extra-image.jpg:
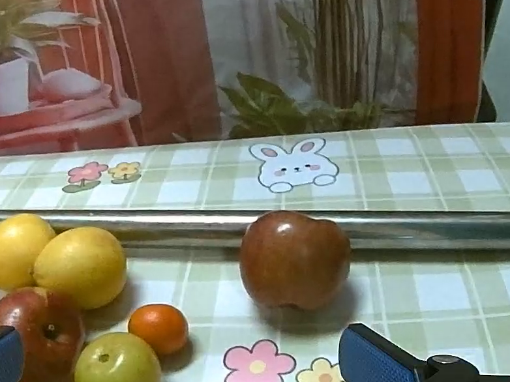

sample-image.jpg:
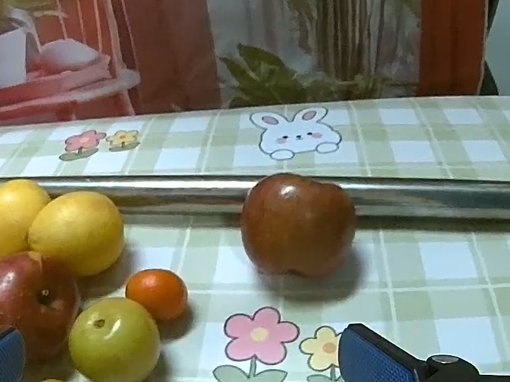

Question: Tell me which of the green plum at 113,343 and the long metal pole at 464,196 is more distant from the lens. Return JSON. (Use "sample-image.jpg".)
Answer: {"result": "long metal pole"}

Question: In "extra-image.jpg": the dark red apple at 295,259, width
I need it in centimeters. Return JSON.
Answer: {"result_cm": 6.4}

